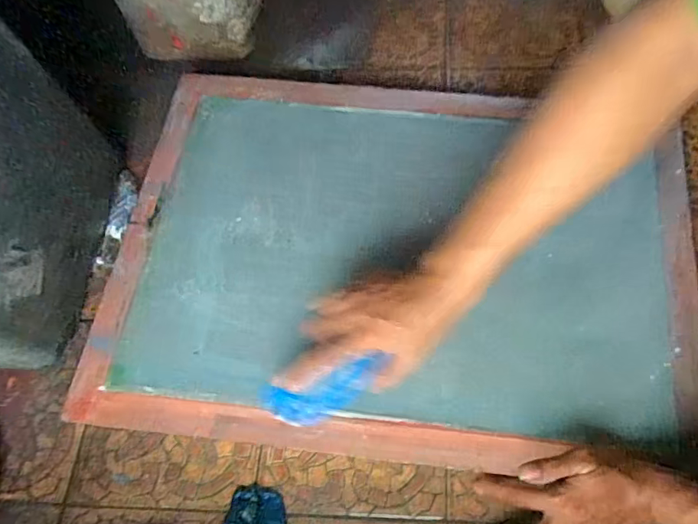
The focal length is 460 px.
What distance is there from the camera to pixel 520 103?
583mm

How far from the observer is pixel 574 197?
1.104 ft

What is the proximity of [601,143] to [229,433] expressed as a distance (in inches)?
16.98

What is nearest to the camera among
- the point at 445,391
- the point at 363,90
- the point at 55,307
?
the point at 445,391

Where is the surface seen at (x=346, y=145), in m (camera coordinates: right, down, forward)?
(0.000, -0.148, 0.612)

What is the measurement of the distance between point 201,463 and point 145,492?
62 millimetres

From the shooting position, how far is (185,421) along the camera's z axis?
1.626ft

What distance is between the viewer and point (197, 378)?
1.681 ft

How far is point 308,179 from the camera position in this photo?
603 millimetres

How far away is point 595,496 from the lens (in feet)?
1.228

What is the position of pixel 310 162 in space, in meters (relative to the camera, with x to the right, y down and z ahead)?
(-0.046, -0.125, 0.614)

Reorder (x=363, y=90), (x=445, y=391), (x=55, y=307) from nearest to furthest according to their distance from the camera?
(x=445, y=391) < (x=55, y=307) < (x=363, y=90)

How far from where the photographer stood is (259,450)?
0.497 meters

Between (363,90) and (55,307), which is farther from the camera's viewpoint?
(363,90)

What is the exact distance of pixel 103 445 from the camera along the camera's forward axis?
20.93 inches

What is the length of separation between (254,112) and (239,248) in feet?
0.662

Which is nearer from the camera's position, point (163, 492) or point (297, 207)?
point (163, 492)

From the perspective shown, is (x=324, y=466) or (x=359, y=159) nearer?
(x=324, y=466)

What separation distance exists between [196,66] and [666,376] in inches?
30.42

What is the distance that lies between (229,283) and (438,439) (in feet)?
0.965

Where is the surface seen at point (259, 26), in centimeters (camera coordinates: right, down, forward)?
(-12.9, -35.4, 74.7)

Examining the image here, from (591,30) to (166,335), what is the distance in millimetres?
683

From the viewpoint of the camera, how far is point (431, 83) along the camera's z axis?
67.3 cm
